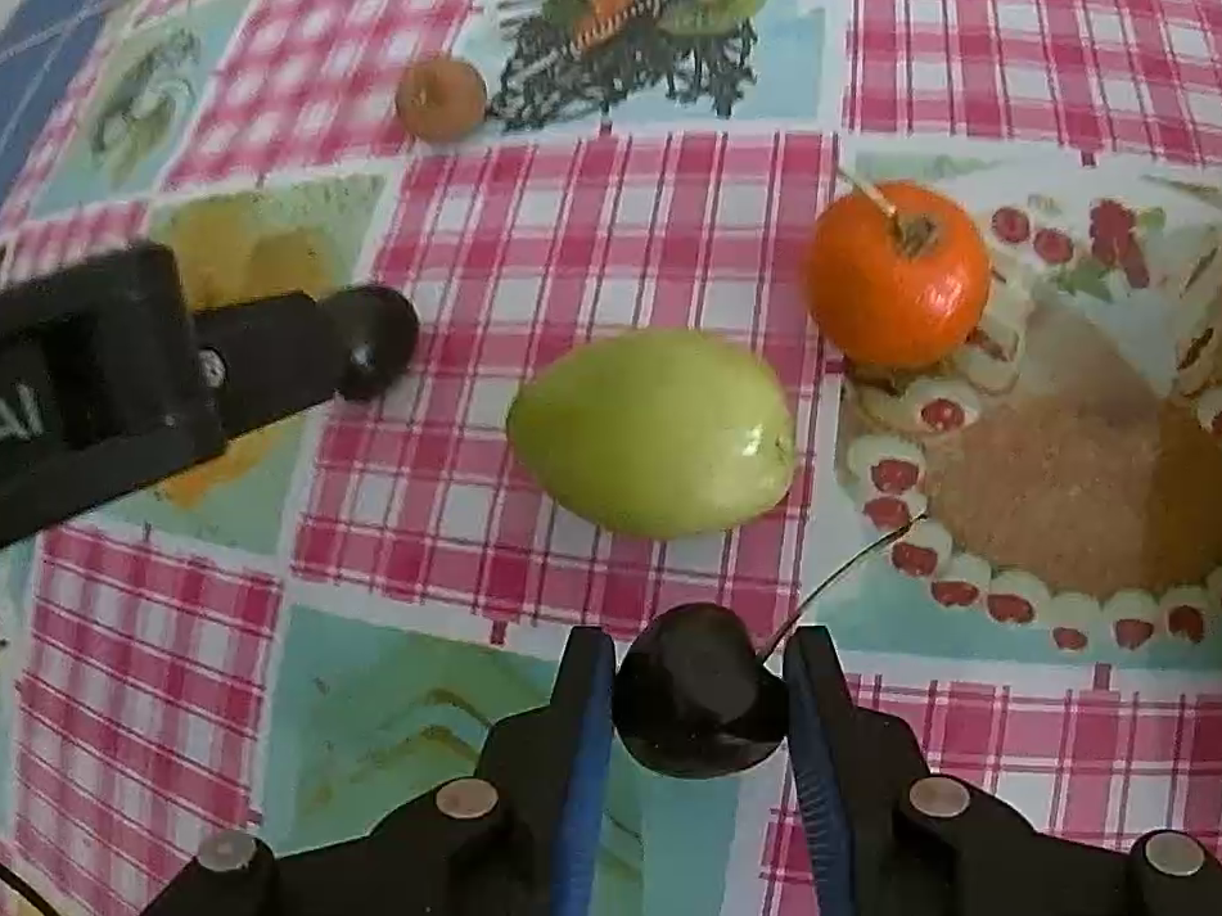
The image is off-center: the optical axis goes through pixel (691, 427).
The camera defines the axes x right, y down, z forward. What's the position of the dark cherry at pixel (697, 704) relative to it in cm?
Answer: [0.1, 3.8, 11.1]
